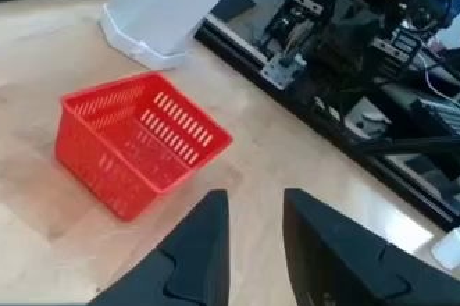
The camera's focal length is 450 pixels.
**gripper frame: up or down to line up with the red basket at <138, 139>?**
Down

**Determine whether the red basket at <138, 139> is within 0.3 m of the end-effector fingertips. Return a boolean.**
False

